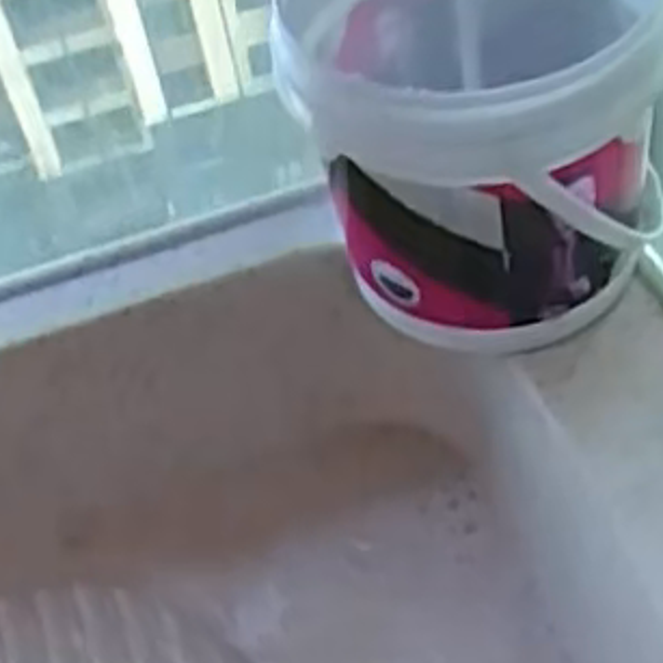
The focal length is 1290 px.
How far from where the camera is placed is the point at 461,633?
573mm

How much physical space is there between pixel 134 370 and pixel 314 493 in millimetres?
112

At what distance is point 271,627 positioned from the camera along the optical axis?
1.921 ft

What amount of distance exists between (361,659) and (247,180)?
224 mm

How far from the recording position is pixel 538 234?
471 millimetres

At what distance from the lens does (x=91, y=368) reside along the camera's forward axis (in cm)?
58.2

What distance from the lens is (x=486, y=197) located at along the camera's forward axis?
45.4 centimetres

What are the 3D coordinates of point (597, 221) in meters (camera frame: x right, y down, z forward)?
(0.098, -0.041, 0.468)

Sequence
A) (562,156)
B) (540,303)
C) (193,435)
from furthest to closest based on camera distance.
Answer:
(193,435) > (540,303) > (562,156)

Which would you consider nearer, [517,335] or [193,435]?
[517,335]

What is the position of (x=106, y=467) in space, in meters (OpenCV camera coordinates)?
(-0.104, 0.063, 0.616)

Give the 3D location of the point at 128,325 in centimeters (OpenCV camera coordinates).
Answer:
(-8.9, -0.3, 57.7)

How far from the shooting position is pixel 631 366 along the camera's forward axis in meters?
0.51

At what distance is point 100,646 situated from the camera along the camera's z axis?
1.888 ft

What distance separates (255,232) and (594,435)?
0.646 feet

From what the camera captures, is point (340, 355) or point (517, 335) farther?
point (340, 355)

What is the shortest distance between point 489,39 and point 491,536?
0.749 feet

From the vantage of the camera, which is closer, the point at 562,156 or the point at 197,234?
the point at 562,156

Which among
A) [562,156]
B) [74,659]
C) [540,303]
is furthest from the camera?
[74,659]

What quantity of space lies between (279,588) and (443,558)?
76mm

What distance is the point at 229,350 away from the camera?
2.002ft

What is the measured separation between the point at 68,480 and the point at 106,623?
0.07 meters

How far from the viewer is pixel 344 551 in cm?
61.1
